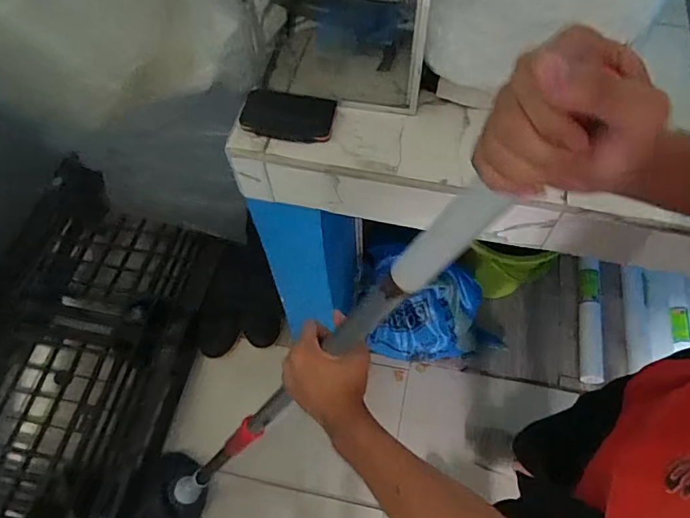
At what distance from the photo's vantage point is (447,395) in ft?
4.249

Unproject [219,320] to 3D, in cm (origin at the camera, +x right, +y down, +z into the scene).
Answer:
(-35.5, 17.5, 136.4)

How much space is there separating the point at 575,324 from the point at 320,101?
1.032m

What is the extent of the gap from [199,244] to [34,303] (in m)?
0.474

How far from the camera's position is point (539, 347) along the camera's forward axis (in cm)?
132.4

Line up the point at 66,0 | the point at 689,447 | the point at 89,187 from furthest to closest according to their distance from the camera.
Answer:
the point at 89,187 → the point at 66,0 → the point at 689,447

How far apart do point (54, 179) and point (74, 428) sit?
67.3 centimetres

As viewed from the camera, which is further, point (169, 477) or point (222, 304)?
point (222, 304)

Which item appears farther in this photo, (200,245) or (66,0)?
(200,245)

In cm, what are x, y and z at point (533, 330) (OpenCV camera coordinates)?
(53.9, 20.4, 133.2)

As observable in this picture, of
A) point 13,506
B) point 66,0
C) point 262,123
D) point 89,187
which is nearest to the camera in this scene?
point 66,0

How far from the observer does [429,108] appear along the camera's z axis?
2.256 feet

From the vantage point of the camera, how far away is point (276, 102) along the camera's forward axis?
0.680 m

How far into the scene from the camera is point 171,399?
1.287 meters

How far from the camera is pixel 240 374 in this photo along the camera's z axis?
1313 millimetres

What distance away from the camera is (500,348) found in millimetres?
1322

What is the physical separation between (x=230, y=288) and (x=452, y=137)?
91.5 cm

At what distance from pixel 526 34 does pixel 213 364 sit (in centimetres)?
110.7

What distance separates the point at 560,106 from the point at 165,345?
1.278m

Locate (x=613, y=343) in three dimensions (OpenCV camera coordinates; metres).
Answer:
(0.772, 0.243, 1.327)

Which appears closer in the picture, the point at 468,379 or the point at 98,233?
the point at 468,379

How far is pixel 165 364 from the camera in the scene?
4.272ft

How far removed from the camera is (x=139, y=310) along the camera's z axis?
51.51 inches
